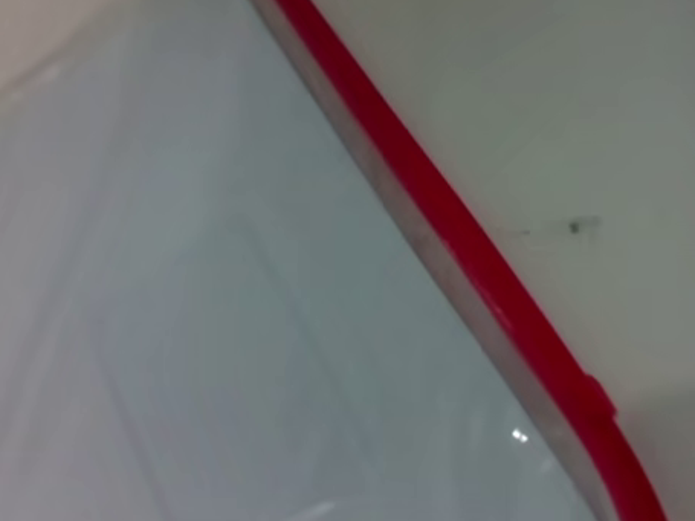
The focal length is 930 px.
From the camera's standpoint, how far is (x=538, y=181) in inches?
10.72

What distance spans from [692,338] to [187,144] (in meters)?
0.185

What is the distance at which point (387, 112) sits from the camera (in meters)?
0.302

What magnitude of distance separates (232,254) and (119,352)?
0.049m

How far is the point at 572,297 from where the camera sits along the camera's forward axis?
0.254 metres

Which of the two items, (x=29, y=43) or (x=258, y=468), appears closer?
(x=258, y=468)

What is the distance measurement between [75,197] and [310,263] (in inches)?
4.12

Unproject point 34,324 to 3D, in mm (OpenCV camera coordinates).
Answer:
(-109, 22, 328)

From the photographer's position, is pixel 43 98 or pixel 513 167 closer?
pixel 513 167

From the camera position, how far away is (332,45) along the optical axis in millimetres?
323

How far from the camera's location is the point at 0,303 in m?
0.338

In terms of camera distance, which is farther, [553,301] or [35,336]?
[35,336]

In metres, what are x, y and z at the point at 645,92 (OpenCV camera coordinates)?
(0.086, -0.049, 0.270)

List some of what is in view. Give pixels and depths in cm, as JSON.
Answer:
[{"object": "zipper", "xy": [483, 245], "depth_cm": 27.0}, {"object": "bag", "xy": [200, 356], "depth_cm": 29.5}]

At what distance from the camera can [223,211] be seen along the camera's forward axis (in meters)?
0.314

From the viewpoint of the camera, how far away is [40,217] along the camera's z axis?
347 mm

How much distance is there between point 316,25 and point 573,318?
14.4 cm

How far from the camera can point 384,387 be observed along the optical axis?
26.6 cm
